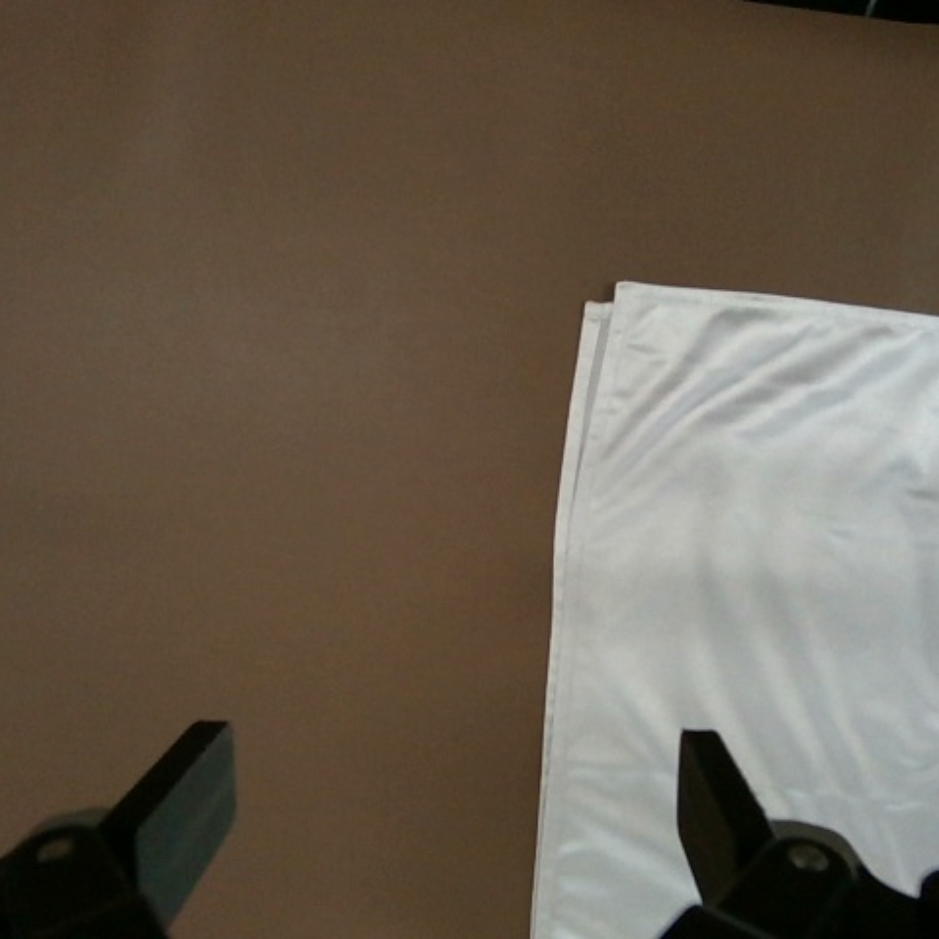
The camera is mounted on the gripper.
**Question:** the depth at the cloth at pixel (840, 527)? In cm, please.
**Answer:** 52.5

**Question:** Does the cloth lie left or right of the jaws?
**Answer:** right

